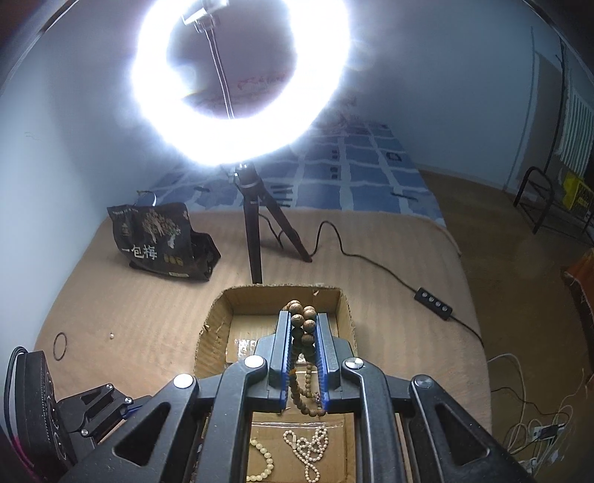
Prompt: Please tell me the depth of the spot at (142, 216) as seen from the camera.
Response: 33.1 centimetres

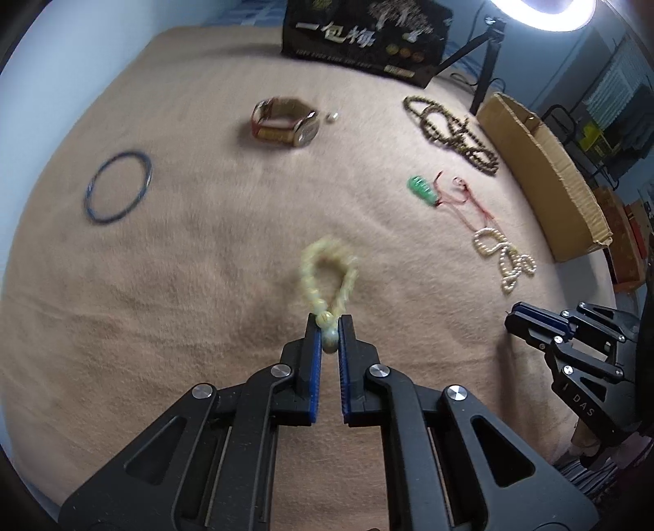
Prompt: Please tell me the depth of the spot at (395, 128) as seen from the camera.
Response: 23.7 centimetres

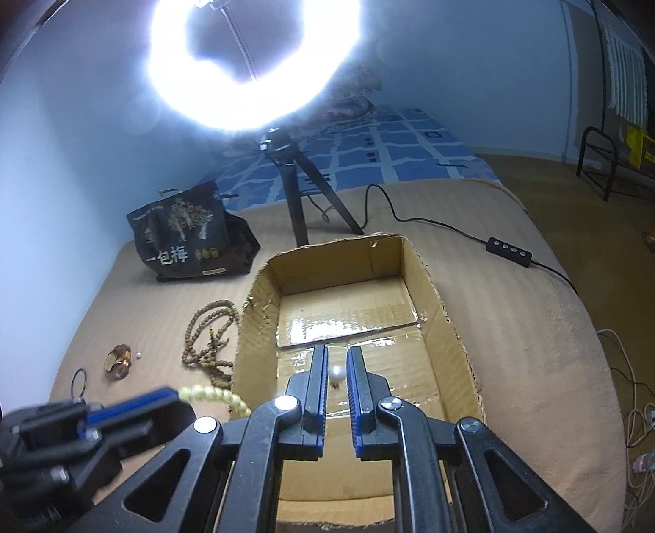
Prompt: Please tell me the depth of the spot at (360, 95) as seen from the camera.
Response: 86.8 centimetres

